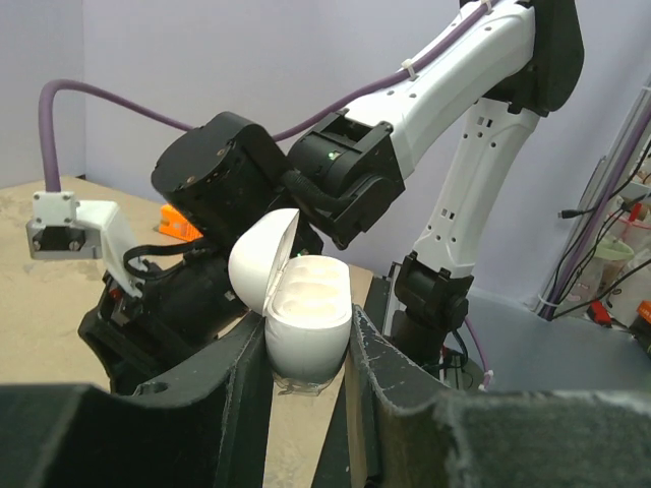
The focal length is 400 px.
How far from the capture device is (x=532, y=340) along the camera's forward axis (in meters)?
0.661

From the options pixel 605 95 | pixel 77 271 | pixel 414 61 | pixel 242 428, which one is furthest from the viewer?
pixel 605 95

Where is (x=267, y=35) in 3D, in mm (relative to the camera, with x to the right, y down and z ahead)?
(-118, -386, 716)

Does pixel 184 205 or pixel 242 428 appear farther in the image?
pixel 184 205

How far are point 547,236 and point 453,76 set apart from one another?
0.532m

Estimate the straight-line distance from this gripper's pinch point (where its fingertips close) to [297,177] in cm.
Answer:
12.0

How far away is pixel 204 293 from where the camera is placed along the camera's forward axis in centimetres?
25.0

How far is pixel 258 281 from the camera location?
104 millimetres

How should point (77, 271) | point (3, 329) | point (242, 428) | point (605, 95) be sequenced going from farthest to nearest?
point (605, 95) → point (77, 271) → point (3, 329) → point (242, 428)

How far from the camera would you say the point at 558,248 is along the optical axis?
2.399 feet

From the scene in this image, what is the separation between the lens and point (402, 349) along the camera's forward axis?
20.49 inches

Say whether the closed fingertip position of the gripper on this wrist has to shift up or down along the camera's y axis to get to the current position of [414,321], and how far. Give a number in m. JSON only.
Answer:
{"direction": "down", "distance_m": 0.070}

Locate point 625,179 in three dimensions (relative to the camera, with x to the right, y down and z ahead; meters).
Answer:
(0.480, -0.111, 0.642)

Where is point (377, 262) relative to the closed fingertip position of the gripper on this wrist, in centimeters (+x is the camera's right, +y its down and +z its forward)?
(10.4, 0.8, 68.0)

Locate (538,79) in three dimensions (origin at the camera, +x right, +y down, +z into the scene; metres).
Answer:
(0.190, -0.154, 0.361)

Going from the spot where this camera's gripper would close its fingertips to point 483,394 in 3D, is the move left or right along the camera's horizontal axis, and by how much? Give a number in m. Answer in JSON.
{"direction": "right", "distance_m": 0.021}

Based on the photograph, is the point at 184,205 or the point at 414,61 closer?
the point at 184,205

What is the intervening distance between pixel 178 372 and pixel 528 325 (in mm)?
738

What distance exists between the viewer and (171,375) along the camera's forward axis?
8.1 cm

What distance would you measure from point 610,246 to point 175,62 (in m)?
0.907

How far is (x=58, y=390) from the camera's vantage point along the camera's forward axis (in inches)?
1.32

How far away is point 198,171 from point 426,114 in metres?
0.179

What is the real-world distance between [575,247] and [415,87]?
56.1cm

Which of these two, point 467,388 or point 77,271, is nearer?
point 467,388

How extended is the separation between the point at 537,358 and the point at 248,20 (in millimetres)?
759

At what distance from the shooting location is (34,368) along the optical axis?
39.2cm

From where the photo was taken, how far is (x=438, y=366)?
52.1 centimetres
